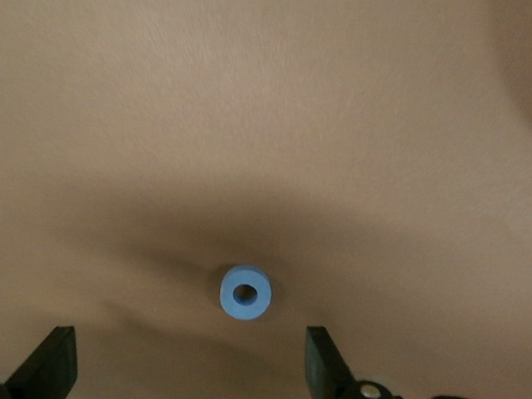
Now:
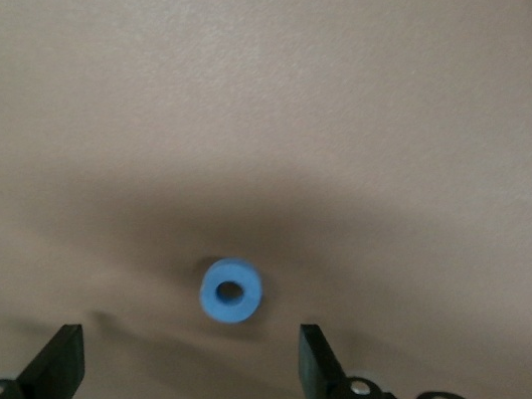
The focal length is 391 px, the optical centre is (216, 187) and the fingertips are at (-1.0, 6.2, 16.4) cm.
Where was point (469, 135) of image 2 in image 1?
[443, 161]
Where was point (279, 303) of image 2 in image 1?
[286, 302]
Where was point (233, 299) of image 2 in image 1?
[248, 299]
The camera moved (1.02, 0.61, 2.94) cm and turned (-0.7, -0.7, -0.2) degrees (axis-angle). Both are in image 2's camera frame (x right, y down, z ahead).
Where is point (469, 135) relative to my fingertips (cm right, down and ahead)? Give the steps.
Match in image 1: (443, 161)
Lens distortion: small
Without the rotation = (443, 161) rotated by (0.7, 0.7, 0.2) degrees = (450, 157)
Disparity in y = 157 - 135 = 22 px
Pixels from centre = 157 - 187 = -30 px
Depth = (focal length · move down - pixels from centre · move ahead) / disparity = (391 · 0.61 - (-30) · 2.94) / 22 = (238.51 - (-88.2)) / 22 = 326.71 / 22 = 14.9 cm
Right of the camera = (x - centre x) · depth / focal length = (469 - 216) · 14.9 / 391 = 9.6 cm
Down from the camera = (y - centre y) · depth / focal length = (135 - 187) · 14.9 / 391 = -2.0 cm
From the fingertips = (right, down, depth) - fingertips = (9.6, -2.0, 14.9) - (-1.0, 6.2, 16.4) = (10.6, -8.2, -1.5) cm
Between the fingers? no
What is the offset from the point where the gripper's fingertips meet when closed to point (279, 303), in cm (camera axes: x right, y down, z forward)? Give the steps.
Match in image 1: (286, 302)
Lens distortion: small
Without the rotation = (286, 302) rotated by (0.7, 0.7, 0.2) degrees = (290, 297)
Disparity in x = 290 - 279 = 11 px
Pixels from centre = 290 - 216 = 74 px
Depth = (focal length · move right - pixels from centre · move ahead) / disparity = (391 · 1.02 - 74 · 2.94) / 11 = (398.82 - 217.56) / 11 = 181.26 / 11 = 16.5 cm
Right of the camera = (x - centre x) · depth / focal length = (279 - 216) · 16.5 / 391 = 2.7 cm
Down from the camera = (y - centre y) · depth / focal length = (303 - 187) · 16.5 / 391 = 4.9 cm
From the fingertips = (right, down, depth) - fingertips = (2.7, 4.9, 16.5) - (-1.0, 6.2, 16.4) = (3.7, -1.3, 0.1) cm
Between the fingers? maybe
